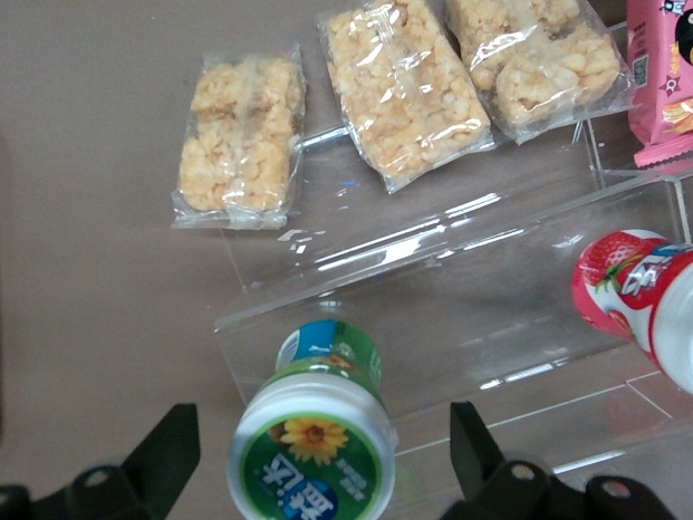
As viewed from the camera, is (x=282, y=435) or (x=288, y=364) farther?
(x=288, y=364)

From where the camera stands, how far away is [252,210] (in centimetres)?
23.9

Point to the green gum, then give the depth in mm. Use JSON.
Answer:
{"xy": [315, 442], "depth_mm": 135}

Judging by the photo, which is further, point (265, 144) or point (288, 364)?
point (265, 144)

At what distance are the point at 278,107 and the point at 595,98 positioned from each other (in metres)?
0.17

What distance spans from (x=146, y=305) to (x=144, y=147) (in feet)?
0.36

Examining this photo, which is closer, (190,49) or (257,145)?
(257,145)

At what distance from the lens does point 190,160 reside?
24.5 centimetres

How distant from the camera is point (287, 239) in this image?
0.30 metres

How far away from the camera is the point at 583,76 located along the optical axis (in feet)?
0.72

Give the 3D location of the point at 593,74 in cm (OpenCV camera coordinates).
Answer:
(12.8, -9.6, 21.8)

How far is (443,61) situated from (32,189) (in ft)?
0.94

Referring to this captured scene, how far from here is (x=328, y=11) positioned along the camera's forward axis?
266mm

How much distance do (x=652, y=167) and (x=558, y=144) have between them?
0.193ft

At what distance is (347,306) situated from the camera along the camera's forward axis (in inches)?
11.84

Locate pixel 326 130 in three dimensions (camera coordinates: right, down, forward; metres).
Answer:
(-0.013, -0.086, 0.283)

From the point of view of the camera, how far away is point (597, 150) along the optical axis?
27.5 cm

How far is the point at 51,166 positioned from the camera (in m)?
0.30
